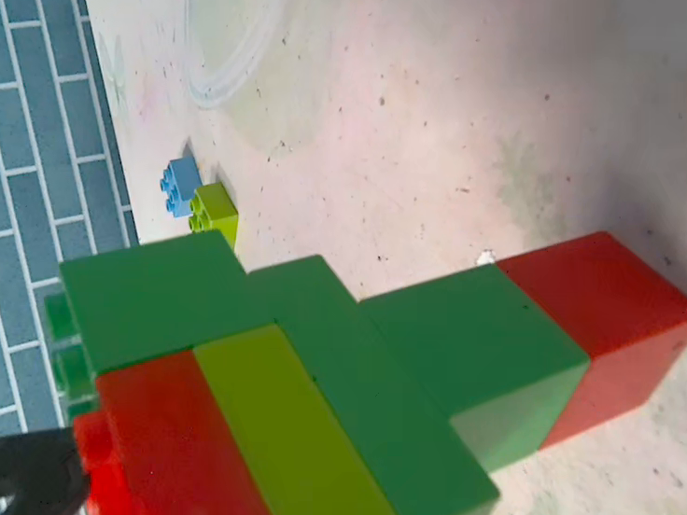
Input: Measure how much further back the spot at (663, 127) is relative to the spot at (467, 351). Measure in centimetres. Return JSON.
Output: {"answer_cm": 2.2}
Input: Please determine whether the spot at (67, 169) is closer to the camera than the spot at (441, 32). Return JSON.
Output: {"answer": false}
Input: So how far away from us is the spot at (411, 52) in this picture (centimetres)? Return JSON.
Output: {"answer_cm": 23.1}
Input: Roughly how much farther back than the spot at (508, 363) is the spot at (212, 123) (centimetres)? Return JSON.
Output: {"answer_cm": 28.0}
Input: The spot at (212, 123) and the spot at (67, 169): distance (centimetres)? Return JSON.
Output: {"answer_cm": 41.0}
